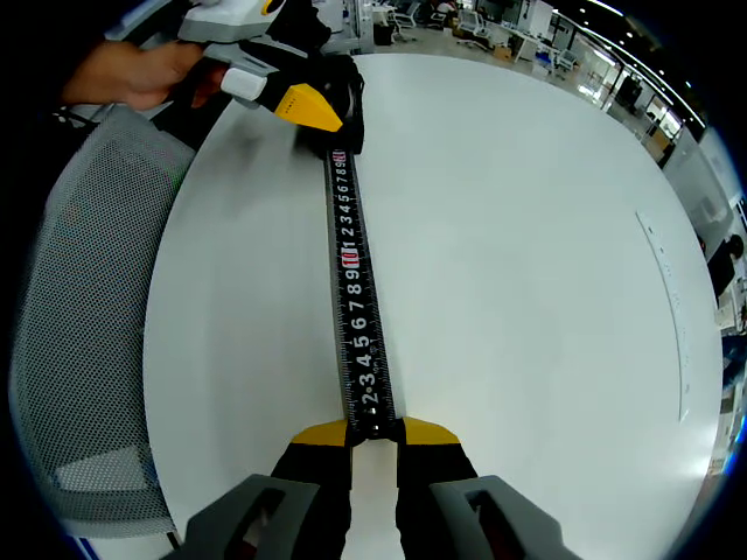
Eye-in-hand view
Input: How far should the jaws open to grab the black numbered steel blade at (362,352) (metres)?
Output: about 0.022 m
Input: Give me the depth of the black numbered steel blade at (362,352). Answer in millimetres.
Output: about 117 mm
